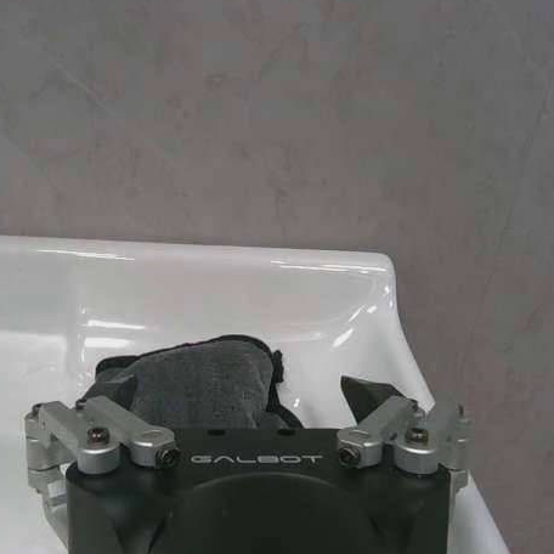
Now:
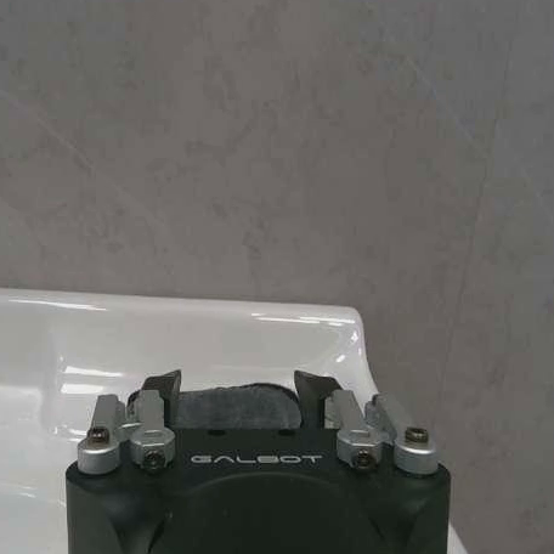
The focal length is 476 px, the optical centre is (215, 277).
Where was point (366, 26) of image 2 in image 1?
out of view
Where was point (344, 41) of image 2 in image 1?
out of view
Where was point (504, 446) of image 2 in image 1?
[535, 390]
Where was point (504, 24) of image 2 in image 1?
out of view
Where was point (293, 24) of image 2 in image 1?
out of view
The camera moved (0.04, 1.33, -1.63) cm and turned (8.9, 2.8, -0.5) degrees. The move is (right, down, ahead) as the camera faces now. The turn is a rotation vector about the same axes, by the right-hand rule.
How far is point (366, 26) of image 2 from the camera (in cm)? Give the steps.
Match in image 1: out of view, so can't triangulate
Depth by eye ≈ 28.9 cm
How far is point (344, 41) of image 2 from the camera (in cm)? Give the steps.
Match in image 1: out of view, so can't triangulate
Depth by eye ≈ 29.3 cm
